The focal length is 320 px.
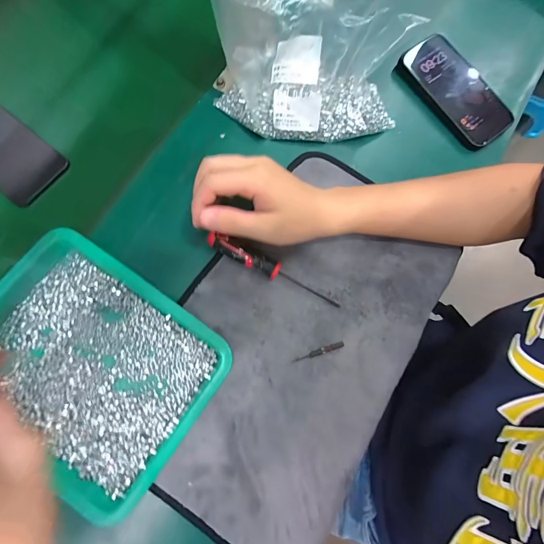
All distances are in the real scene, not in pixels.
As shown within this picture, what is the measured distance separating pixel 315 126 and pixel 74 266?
0.962ft

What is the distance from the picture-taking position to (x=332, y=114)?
36.2 cm

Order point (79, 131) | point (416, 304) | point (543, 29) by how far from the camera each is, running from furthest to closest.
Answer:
point (543, 29) → point (79, 131) → point (416, 304)

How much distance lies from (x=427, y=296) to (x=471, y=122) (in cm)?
22.4

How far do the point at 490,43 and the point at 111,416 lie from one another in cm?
72.7

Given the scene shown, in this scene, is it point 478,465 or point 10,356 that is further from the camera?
point 10,356

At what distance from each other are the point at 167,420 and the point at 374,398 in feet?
0.657

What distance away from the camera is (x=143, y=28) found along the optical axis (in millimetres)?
396

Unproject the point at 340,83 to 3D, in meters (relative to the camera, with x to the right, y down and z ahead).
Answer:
(0.077, -0.212, 0.361)

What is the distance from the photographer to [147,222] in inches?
12.77

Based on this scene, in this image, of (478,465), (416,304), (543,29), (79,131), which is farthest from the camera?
(543,29)

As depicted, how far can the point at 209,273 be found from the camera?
1.094 ft

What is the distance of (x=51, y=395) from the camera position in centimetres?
29.5

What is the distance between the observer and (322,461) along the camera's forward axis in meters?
0.305

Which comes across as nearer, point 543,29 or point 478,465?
point 478,465

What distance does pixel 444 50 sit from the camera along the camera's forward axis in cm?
40.2

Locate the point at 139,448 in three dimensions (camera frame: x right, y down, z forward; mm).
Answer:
(-117, 156, 288)

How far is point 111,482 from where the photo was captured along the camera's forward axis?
28.1 cm

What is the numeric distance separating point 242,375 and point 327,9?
0.346 metres

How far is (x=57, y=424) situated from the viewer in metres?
0.289

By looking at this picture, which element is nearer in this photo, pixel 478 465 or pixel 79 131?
pixel 478 465

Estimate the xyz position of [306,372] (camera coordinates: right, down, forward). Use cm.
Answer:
(3.5, 10.0, 32.3)

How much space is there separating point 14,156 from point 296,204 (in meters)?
0.318
